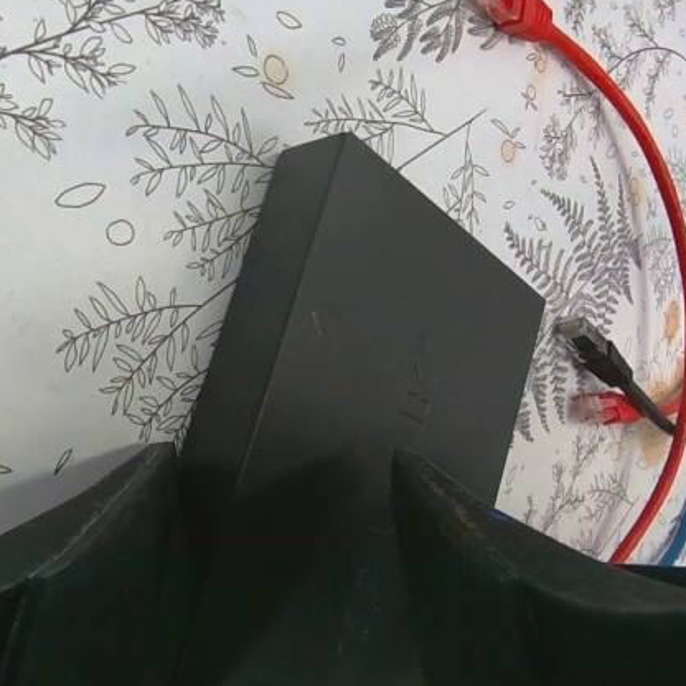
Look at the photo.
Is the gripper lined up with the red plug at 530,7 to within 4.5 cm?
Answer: nope
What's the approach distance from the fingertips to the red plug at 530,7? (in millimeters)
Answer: About 153 mm.
